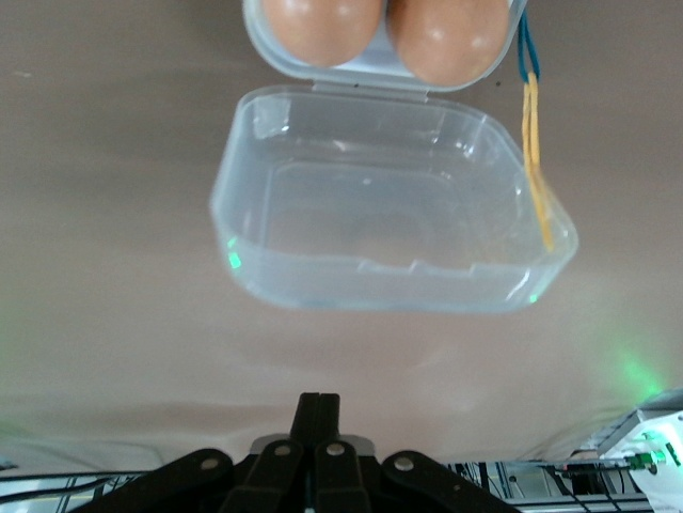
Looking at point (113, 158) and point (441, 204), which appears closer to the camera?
point (113, 158)

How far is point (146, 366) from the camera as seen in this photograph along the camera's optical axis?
1.282ft

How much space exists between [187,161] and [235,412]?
34.5 centimetres

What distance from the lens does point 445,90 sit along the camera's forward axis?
155mm

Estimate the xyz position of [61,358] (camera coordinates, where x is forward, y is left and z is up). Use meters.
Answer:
(0.372, 0.257, -0.088)

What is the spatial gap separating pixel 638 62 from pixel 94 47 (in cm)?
25.8

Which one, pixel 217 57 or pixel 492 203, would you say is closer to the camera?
pixel 217 57

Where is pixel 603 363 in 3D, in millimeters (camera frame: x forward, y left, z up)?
(461, -291, -115)

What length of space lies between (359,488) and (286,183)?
183 millimetres

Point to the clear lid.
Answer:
(390, 214)

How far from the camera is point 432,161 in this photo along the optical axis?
0.239 metres

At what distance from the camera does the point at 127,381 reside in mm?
411

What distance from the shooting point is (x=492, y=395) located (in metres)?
0.502

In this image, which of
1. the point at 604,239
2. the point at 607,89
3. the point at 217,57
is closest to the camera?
the point at 217,57

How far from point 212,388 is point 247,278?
0.677ft

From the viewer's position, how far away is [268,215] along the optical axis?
0.850ft

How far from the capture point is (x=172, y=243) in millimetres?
276

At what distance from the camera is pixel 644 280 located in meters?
0.345
